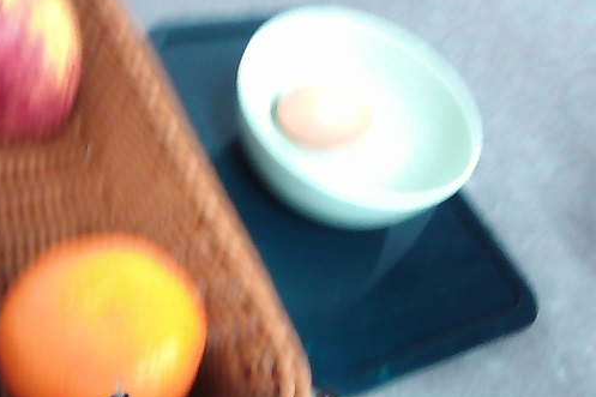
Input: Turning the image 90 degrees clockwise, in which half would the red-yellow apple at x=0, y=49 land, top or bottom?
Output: top
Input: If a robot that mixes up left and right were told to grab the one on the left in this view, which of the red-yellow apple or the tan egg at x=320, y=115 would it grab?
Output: the tan egg
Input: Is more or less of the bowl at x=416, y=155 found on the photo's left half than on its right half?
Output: less
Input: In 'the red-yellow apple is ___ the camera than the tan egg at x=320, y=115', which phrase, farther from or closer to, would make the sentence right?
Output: closer to
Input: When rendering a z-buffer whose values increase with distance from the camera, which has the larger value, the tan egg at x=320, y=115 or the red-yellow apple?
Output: the tan egg
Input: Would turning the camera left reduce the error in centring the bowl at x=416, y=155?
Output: no
